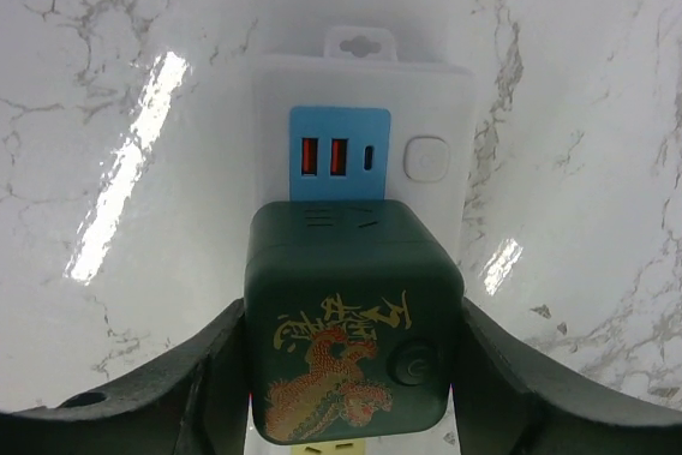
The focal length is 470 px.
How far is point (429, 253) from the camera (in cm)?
12.2
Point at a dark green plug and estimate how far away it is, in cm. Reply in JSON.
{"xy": [356, 291], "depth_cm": 11.4}
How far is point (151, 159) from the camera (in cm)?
17.7
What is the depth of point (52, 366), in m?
0.199
